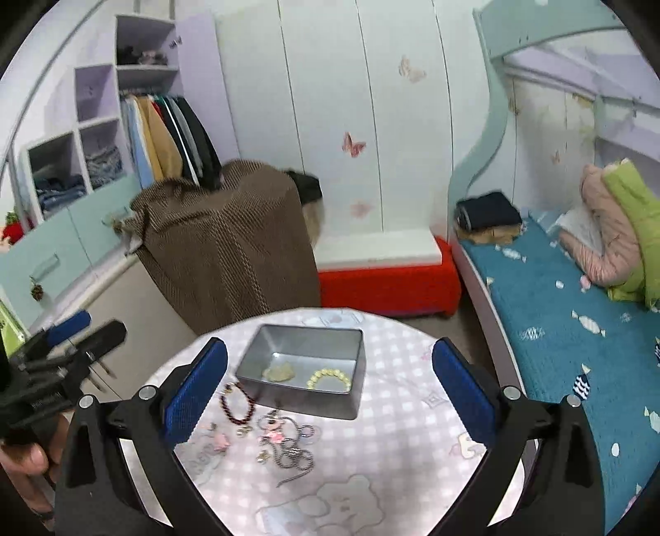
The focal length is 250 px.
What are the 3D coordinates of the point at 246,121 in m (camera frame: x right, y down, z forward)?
(-0.450, -0.794, 1.153)

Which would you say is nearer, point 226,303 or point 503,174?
point 226,303

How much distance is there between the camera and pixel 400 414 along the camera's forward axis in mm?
259

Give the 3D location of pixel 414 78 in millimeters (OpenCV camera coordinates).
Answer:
(410, -920, 926)

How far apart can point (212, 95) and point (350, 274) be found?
1201 millimetres

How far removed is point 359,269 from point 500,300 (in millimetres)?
642

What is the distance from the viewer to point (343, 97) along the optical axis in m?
1.045

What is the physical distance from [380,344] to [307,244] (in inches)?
30.72

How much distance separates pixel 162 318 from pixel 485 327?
4.130ft

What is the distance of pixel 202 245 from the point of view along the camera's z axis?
0.697m

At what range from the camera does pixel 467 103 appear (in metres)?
0.935

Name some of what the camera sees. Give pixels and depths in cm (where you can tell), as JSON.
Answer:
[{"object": "dark red bead bracelet", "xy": [239, 405]}, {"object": "round table", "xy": [404, 433], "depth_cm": 23.7}, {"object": "pink charm", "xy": [275, 436], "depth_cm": 25.0}, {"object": "yellow bead bracelet", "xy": [330, 379]}, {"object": "grey metal box", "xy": [303, 400], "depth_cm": 25.6}, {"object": "pale pendant", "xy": [280, 372], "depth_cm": 33.6}]

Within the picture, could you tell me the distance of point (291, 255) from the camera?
975 mm

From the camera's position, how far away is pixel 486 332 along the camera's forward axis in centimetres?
78.3

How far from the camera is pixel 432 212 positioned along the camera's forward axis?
4.241 feet

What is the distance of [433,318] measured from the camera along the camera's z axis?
1.268 m

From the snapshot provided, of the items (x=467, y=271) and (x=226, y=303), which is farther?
(x=467, y=271)

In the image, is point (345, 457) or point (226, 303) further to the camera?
point (226, 303)
